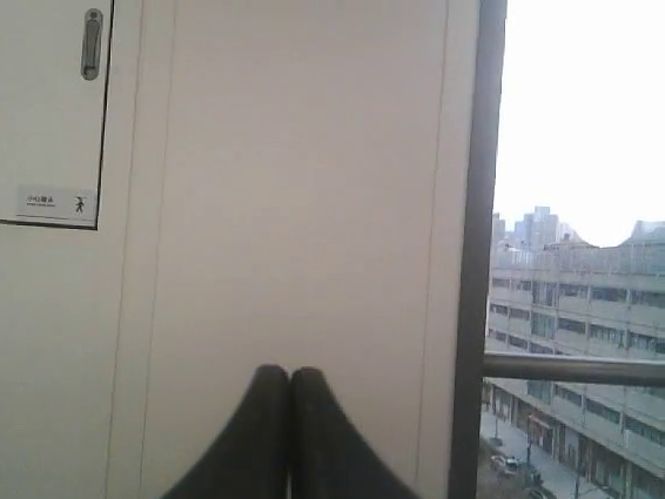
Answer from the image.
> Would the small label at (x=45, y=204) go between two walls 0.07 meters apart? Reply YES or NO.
YES.
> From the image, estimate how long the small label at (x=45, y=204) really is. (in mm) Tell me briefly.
The real-world length of the small label at (x=45, y=204) comes to approximately 101 millimeters.
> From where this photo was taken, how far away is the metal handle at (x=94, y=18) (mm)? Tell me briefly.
From where the picture was taken, the metal handle at (x=94, y=18) is about 777 millimeters away.
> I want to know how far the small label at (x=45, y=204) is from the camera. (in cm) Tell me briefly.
The small label at (x=45, y=204) is at a depth of 77.7 centimeters.
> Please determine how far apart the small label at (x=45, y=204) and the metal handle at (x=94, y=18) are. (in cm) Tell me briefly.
From the small label at (x=45, y=204) to the metal handle at (x=94, y=18) it is 25.7 centimeters.
